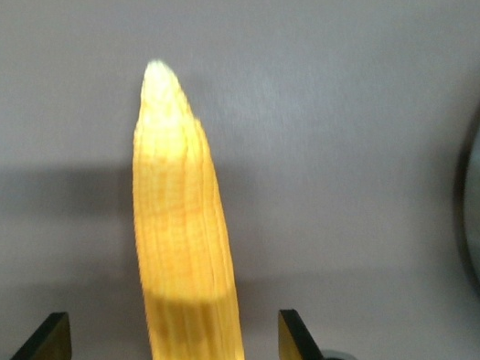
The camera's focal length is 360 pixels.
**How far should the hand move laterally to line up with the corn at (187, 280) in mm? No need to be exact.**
right by 6

